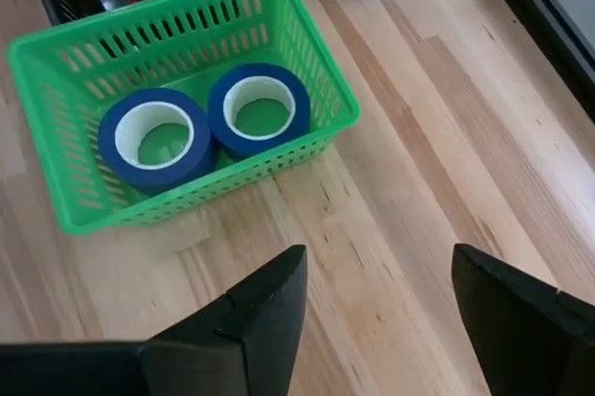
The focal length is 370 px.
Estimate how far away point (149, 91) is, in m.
0.22
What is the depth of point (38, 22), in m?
0.26
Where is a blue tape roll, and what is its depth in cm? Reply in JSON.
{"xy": [154, 107], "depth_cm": 22.0}
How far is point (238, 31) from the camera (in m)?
0.24
